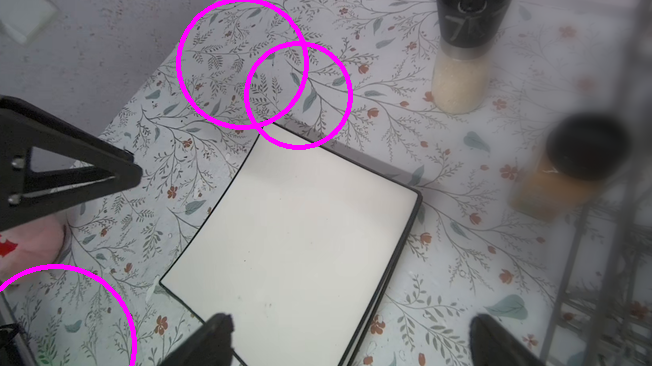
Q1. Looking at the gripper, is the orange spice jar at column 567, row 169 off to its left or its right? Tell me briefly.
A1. From what I can see, right.

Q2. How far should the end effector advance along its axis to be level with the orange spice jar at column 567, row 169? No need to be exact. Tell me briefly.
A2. 0.10 m more.

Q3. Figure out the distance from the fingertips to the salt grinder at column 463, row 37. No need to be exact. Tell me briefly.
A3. My estimate: 0.23 m.

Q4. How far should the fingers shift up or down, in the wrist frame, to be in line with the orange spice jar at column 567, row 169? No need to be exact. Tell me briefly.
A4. Around 0.01 m up, I think.

